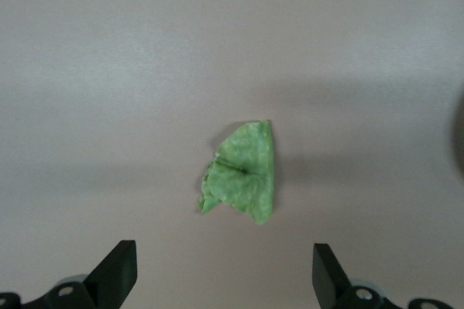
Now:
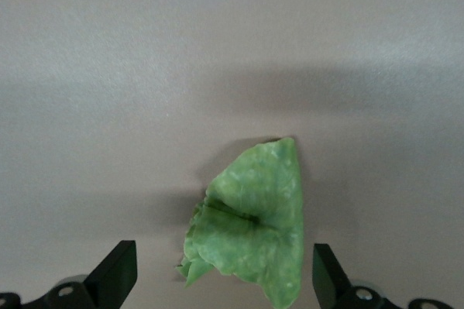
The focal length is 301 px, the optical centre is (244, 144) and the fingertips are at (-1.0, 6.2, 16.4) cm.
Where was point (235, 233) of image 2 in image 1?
[233, 178]
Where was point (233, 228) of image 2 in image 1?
[232, 175]
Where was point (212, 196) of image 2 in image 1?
[219, 155]
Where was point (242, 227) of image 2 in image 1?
[237, 174]
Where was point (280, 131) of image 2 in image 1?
[261, 116]
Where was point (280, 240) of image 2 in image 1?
[259, 181]
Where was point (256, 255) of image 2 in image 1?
[245, 193]
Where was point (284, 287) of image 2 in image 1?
[262, 209]
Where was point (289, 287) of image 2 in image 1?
[265, 209]
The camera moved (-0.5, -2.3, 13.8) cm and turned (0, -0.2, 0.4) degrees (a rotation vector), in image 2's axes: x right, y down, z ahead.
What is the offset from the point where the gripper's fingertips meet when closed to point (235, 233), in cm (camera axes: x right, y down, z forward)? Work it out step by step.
Same point in image 1: (233, 178)
Lens distortion: small
With the camera's turn undone = (233, 178) rotated by (0, 0.2, -0.4) degrees = (234, 178)
Disparity in y = 178 - 233 = -55 px
Pixels from centre = 178 - 144 = 34 px
Depth = (focal length * move down - pixels from centre * move ahead) / disparity = (301 * (-2.3) - 34 * 13.8) / (-55) = (-692.3 - 469.2) / (-55) = -1161.5 / (-55) = 21.1 cm
Right of the camera = (x - centre x) * depth / focal length = (235 - 244) * 21.1 / 301 = -0.6 cm
Down from the camera = (y - centre y) * depth / focal length = (233 - 144) * 21.1 / 301 = 6.2 cm
From the fingertips = (right, down, depth) - fingertips = (-0.6, 6.2, 21.1) - (-1.0, 6.2, 16.4) = (0.4, 0.0, 4.7) cm
If I closed now, would that point be between the fingertips? no
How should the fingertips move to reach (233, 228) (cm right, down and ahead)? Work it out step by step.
Same point in image 1: (232, 175)
Lens distortion: small
With the camera's turn undone = (232, 175) rotated by (0, 0.2, -0.4) degrees = (233, 175)
Disparity in y = 175 - 228 = -53 px
Pixels from centre = 175 - 144 = 31 px
Depth = (focal length * move down - pixels from centre * move ahead) / disparity = (301 * (-2.3) - 31 * 13.8) / (-53) = (-692.3 - 427.8) / (-53) = -1120.1 / (-53) = 21.1 cm
Right of the camera = (x - centre x) * depth / focal length = (233 - 244) * 21.1 / 301 = -0.8 cm
Down from the camera = (y - centre y) * depth / focal length = (228 - 144) * 21.1 / 301 = 5.9 cm
From the fingertips = (right, down, depth) - fingertips = (-0.8, 5.9, 21.1) - (-1.0, 6.2, 16.4) = (0.2, -0.3, 4.7) cm
If I closed now, would that point be between the fingertips? no
